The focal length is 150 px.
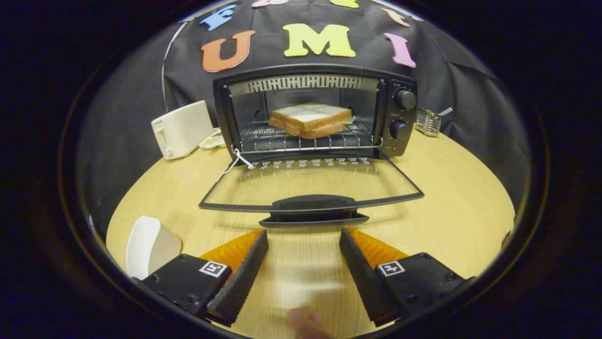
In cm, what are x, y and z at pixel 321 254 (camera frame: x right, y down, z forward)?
(1.7, 9.3, 14.1)

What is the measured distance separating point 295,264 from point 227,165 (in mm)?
282

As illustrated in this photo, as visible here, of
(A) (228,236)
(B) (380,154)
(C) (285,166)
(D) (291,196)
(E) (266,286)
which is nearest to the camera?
(E) (266,286)

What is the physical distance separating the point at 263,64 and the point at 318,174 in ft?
2.243

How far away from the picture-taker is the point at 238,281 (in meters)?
0.064

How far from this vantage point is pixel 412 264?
0.059 m

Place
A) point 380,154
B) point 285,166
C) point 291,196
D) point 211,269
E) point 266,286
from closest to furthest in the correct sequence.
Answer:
1. point 211,269
2. point 266,286
3. point 291,196
4. point 380,154
5. point 285,166

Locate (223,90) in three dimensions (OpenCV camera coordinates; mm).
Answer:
(-128, -154, 180)

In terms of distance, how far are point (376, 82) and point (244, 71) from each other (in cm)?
20.7

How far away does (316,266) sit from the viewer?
0.417ft

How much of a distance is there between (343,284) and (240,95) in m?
0.349

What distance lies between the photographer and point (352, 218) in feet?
0.480

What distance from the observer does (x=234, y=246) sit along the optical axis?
0.105 metres

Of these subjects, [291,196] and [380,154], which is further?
[380,154]

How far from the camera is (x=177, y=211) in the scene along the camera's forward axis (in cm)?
19.4

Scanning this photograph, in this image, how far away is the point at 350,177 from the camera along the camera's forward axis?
0.254m

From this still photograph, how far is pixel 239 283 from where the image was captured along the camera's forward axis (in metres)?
0.063

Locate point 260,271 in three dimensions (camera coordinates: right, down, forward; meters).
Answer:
(-0.045, 0.111, 0.123)

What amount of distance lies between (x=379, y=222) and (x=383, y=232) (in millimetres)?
17

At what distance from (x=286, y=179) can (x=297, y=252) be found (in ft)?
0.488

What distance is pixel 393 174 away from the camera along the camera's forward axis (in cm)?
25.3

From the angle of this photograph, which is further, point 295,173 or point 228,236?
point 295,173

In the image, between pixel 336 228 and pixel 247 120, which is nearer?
pixel 336 228
